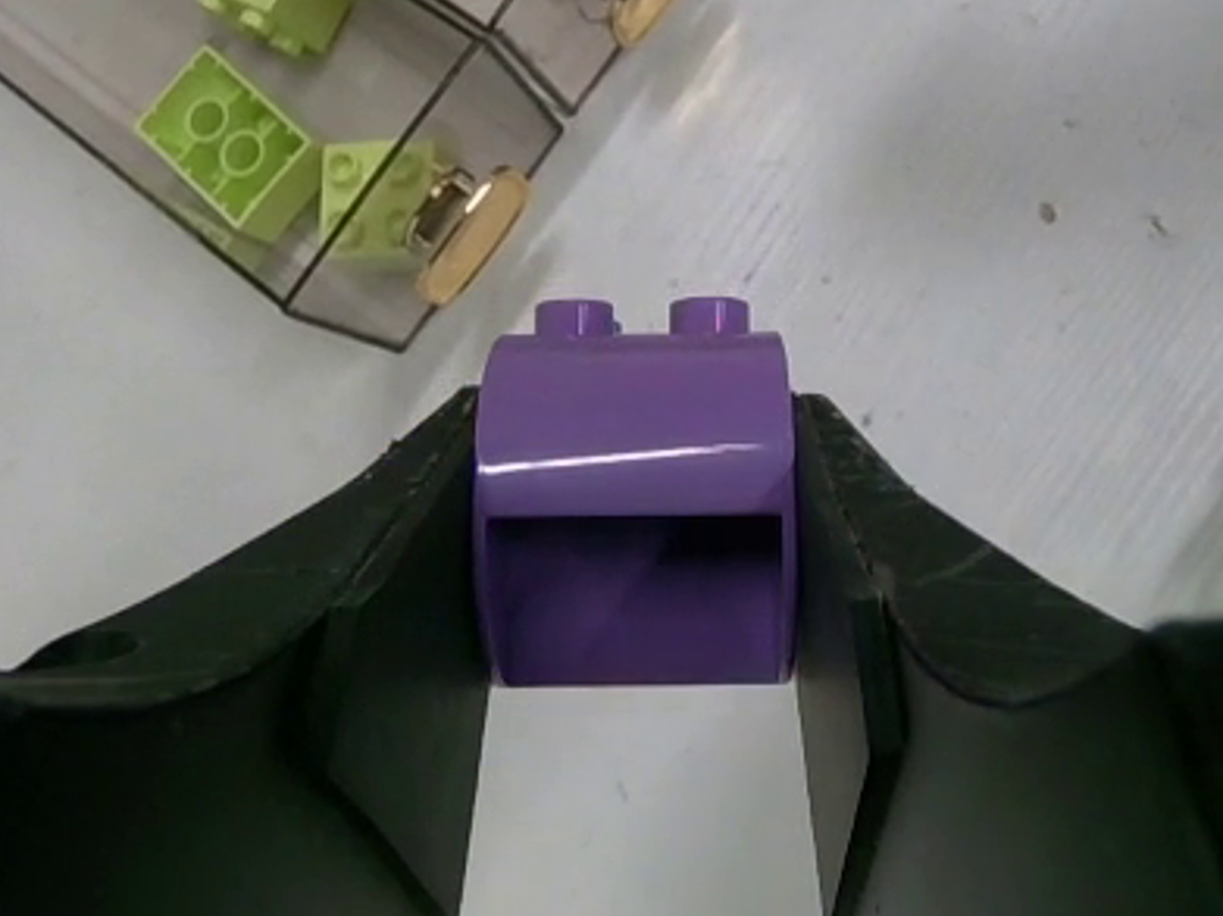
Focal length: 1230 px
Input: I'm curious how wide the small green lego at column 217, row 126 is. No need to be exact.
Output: 3 centimetres
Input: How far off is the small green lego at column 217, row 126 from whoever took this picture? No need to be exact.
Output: 35 centimetres
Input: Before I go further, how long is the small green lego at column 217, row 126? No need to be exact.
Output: 5 centimetres
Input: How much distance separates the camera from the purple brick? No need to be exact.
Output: 12 centimetres
